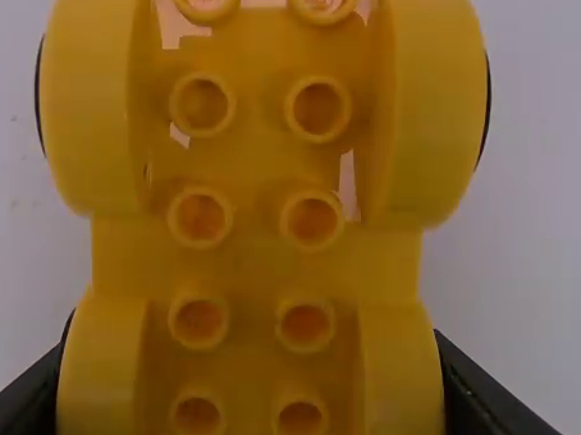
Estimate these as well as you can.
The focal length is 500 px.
The vertical component of the yellow chassis's offset from the gripper axis, in the wrist image, is 4 cm up.
